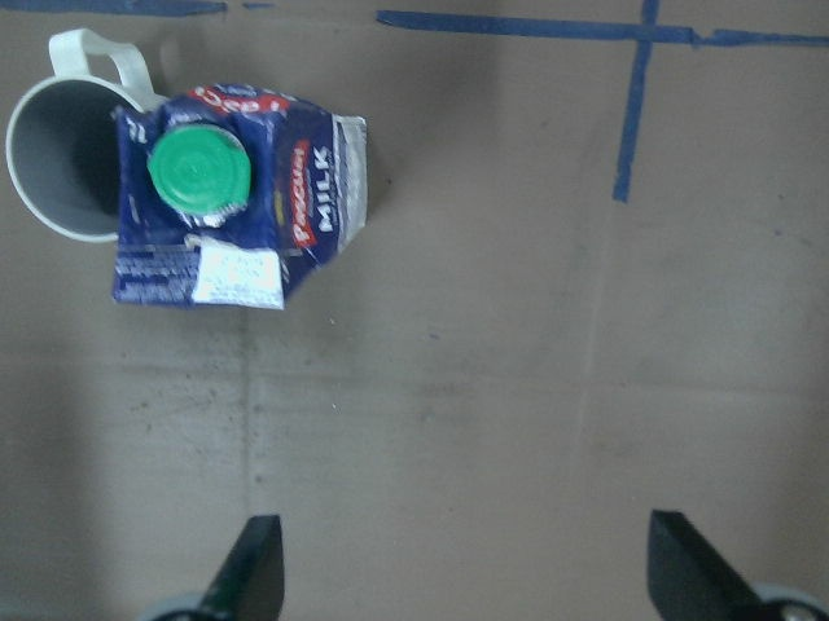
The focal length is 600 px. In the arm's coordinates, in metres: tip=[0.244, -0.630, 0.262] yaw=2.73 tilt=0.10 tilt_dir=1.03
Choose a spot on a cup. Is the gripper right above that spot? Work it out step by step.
Cup: pixel (61, 142)
Where the gripper would land: (441, 316)
Gap right in the picture ≈ -0.212 m
Gap up in the picture ≈ 0.119 m
Picture right, in the arm's axes = (cos(yaw), sin(yaw)) = (cos(2.73), sin(2.73)) = (-0.916, 0.400)
Picture up, in the arm's axes = (-sin(yaw), cos(yaw)) = (-0.400, -0.916)
Move = gap right × picture right + gap up × picture up = -0.212 × (-0.916, 0.400) + 0.119 × (-0.400, -0.916) = (0.147, -0.194) m
Goal = tip + move = (0.244, -0.630) + (0.147, -0.194) = (0.391, -0.824) m
Distance to move = √(0.147² + (-0.194)²) = 0.243 m
Lined up (within 0.02 m)? 0.243 ≥ 0.02, so no
